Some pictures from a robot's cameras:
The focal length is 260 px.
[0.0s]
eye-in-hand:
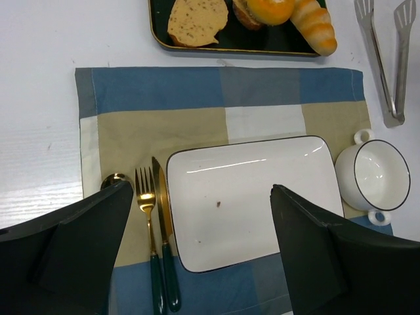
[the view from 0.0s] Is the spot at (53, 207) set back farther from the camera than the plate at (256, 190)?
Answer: No.
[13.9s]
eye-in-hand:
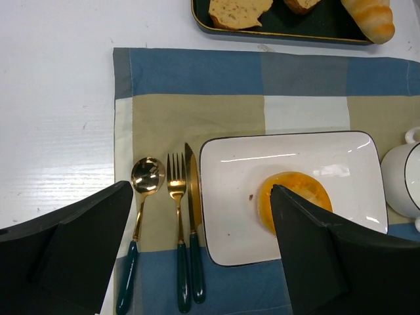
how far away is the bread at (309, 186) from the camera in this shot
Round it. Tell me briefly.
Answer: About 0.31 m.
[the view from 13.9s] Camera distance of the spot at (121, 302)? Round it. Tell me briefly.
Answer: 0.29 m or so.
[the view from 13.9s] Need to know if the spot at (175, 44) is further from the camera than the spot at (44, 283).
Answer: Yes.
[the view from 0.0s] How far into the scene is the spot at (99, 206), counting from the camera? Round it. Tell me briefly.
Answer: 0.10 m, roughly.
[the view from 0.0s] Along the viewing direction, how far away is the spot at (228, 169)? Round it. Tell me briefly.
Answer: The camera is 0.36 m from the spot at (228, 169).
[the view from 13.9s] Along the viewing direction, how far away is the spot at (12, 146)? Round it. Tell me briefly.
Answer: 0.30 m, roughly.
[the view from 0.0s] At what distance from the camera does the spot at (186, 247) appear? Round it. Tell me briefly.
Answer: 0.32 m or so.
